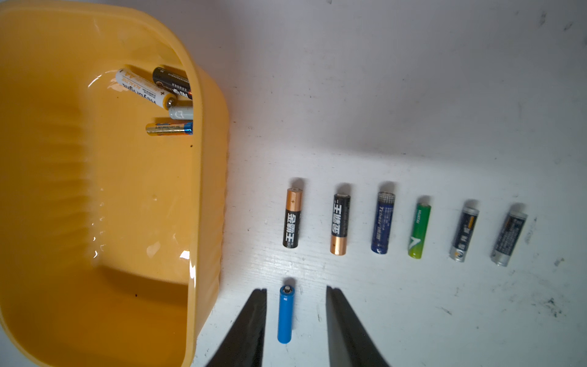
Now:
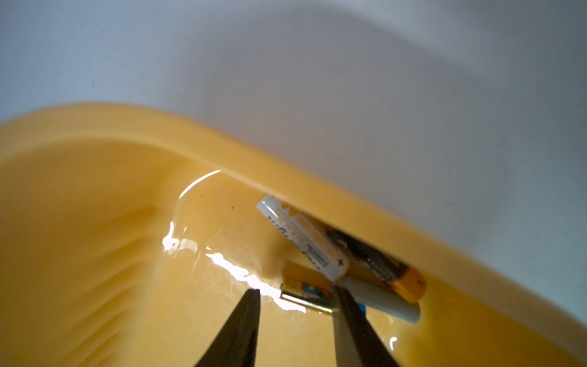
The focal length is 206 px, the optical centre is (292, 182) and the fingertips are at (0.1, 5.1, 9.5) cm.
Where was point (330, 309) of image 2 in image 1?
[174, 130]
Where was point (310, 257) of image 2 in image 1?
[147, 96]
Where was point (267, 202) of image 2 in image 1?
[119, 75]
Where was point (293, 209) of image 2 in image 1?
[131, 75]
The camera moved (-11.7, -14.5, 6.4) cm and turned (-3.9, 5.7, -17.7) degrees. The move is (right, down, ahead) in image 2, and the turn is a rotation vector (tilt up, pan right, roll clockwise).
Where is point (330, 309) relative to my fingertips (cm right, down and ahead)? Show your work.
In image 1: (174, 130)
Lens distortion: small
With the camera's turn undone = (174, 130) rotated by (3.9, -5.7, 17.7) degrees = (168, 71)
Parallax in y = 71 - 309 = -238 px
Pixels from centre = 71 - 182 = -111 px
Depth = (focal length · move down - pixels from centre · move ahead) / parallax = (206 · (-14.5) - (-111) · 6.4) / (-238) = (-2987 - (-710.4)) / (-238) = -2276.6 / (-238) = 9.6 cm
Right of the camera ≈ 1.7 cm
Down from the camera ≈ 5.5 cm
Offset = (right, down, depth) - fingertips = (1.7, 5.5, 9.6) - (0.1, 5.1, 9.5) = (1.6, 0.4, 0.1) cm
Would the fingertips close on that exact spot? yes
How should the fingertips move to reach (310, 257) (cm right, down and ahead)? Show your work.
In image 1: (147, 96)
Lens distortion: small
With the camera's turn undone = (147, 96) rotated by (3.9, -5.7, 17.7) degrees = (148, 23)
Parallax in y = 23 - 257 = -234 px
Pixels from centre = 23 - 182 = -159 px
Depth = (focal length · move down - pixels from centre · move ahead) / parallax = (206 · (-14.5) - (-159) · 6.4) / (-234) = (-2987 - (-1017.6)) / (-234) = -1969.4 / (-234) = 8.4 cm
Right of the camera ≈ 0.7 cm
Down from the camera ≈ 2.9 cm
Offset = (right, down, depth) - fingertips = (0.7, 2.9, 8.4) - (0.1, 5.1, 9.5) = (0.6, -2.2, -1.1) cm
Would the fingertips close on that exact spot? no
